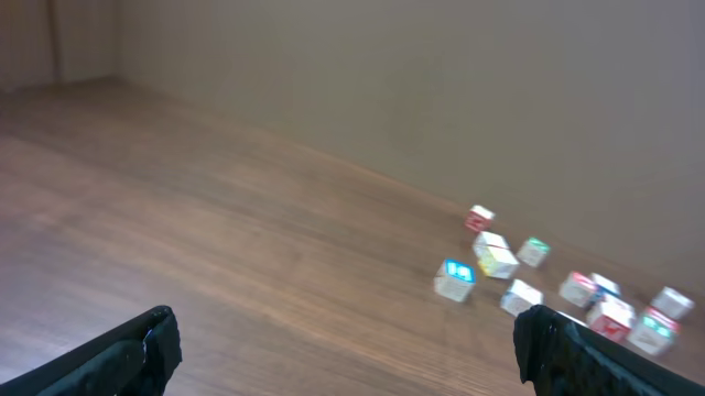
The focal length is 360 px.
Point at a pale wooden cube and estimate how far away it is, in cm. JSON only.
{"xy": [522, 296], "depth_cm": 39.6}
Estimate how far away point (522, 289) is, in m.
0.406
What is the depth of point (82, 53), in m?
0.563
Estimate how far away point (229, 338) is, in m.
0.272
